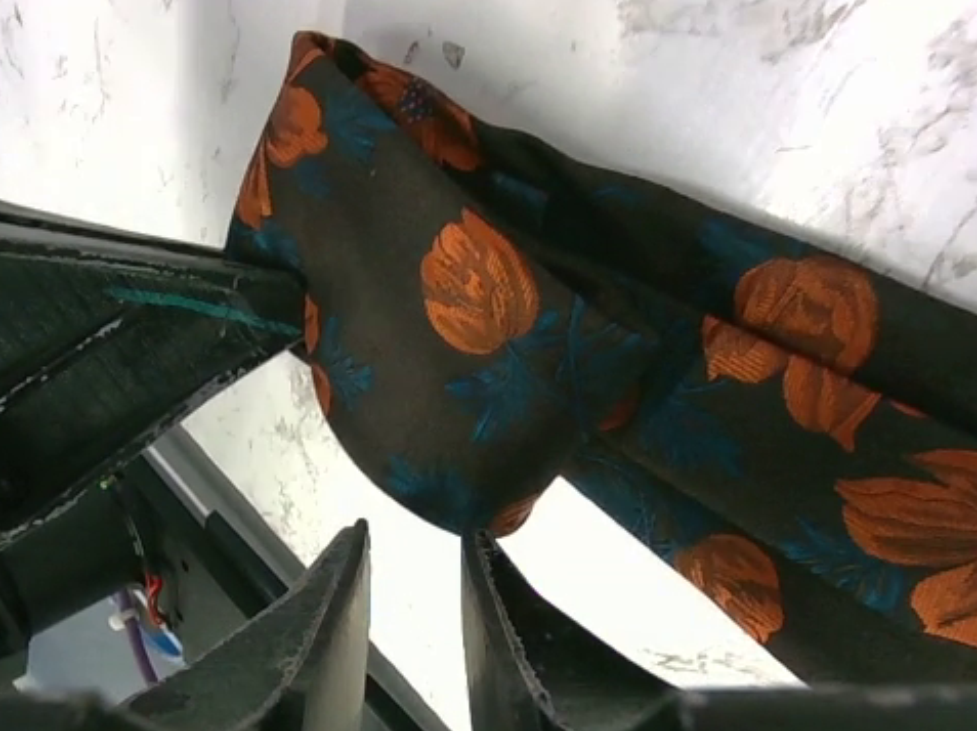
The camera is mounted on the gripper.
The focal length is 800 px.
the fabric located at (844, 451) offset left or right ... right by 0.066 m
